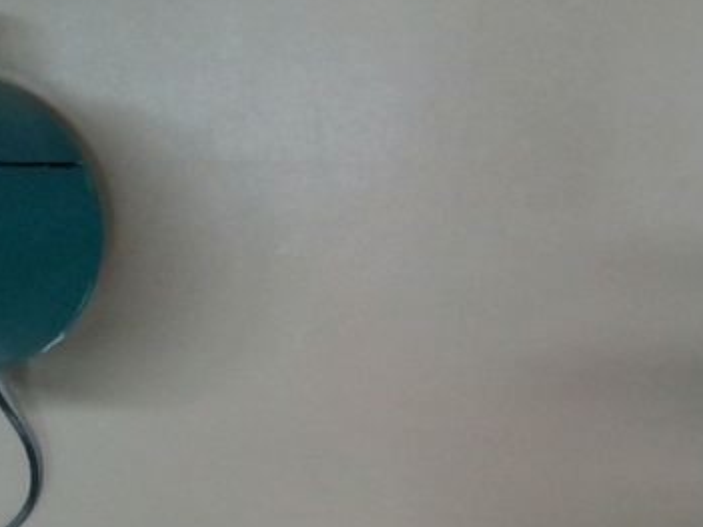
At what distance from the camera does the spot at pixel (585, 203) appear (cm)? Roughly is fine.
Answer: Depth: 58 centimetres.
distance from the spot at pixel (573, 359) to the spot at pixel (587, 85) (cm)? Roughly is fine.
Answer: approx 21 centimetres
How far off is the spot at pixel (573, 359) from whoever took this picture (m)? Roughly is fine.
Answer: I'd say 0.60 metres.
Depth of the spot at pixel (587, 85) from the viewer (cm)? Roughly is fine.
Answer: It's 57 centimetres away.
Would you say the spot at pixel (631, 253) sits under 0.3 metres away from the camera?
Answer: no
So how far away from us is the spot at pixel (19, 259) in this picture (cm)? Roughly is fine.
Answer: 54 centimetres from the camera.
